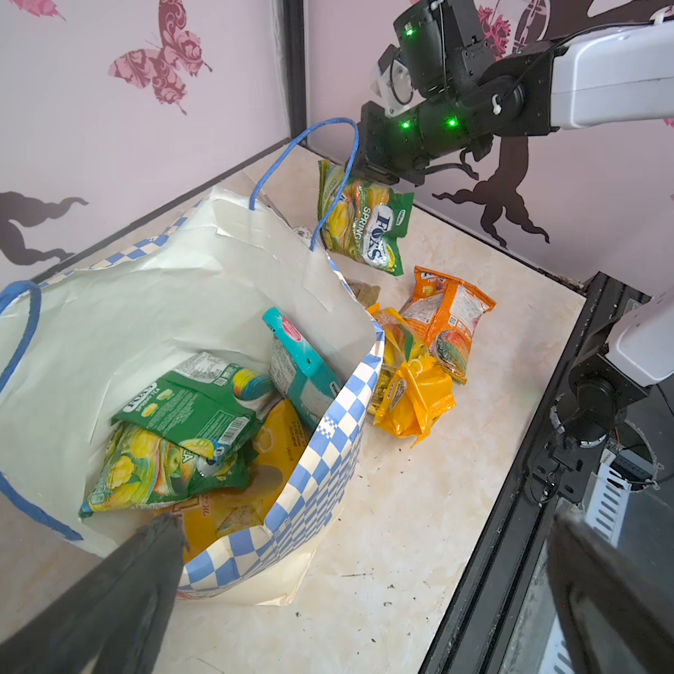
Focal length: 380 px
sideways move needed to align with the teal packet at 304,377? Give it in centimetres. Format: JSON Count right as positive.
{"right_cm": -5.4}
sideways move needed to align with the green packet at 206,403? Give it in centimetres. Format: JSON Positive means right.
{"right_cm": -17.4}
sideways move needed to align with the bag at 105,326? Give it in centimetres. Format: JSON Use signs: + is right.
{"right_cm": -24.4}
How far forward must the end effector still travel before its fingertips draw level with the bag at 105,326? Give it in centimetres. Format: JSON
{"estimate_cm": 26.7}
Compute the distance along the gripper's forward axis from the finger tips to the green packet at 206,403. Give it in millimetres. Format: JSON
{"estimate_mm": 291}
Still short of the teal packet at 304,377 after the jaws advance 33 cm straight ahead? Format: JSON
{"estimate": false}
